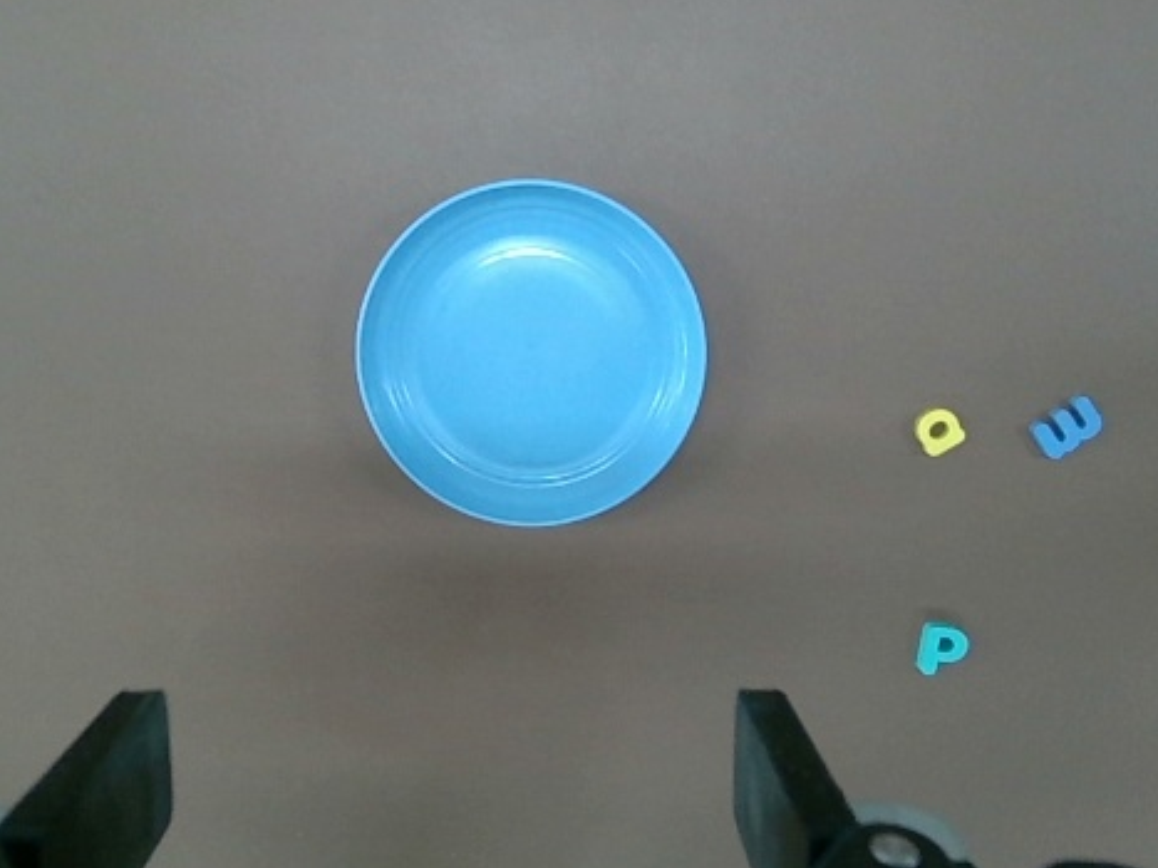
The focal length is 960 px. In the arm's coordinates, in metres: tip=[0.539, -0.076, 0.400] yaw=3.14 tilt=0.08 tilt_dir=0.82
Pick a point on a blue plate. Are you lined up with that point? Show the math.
Blue plate: at (534, 336)
Going straight down, the gripper lands at: (535, 354)
Gap right in the image ≈ -0.001 m
Gap up in the image ≈ 0.011 m
Image right, in the arm's axes = (cos(yaw), sin(yaw)) = (cos(3.14), sin(3.14)) = (-1.000, 0.002)
Image up, in the arm's axes = (-sin(yaw), cos(yaw)) = (-0.002, -1.000)
Move = gap right × image right + gap up × image up = -0.001 × (-1.000, 0.002) + 0.011 × (-0.002, -1.000) = (0.001, -0.011) m
Target = tip + move = (0.539, -0.076) + (0.001, -0.011) = (0.540, -0.087) m
Distance to move = √(0.001² + (-0.011)²) = 0.011 m
Lined up (within 0.02 m)? 0.011 < 0.02, so yes
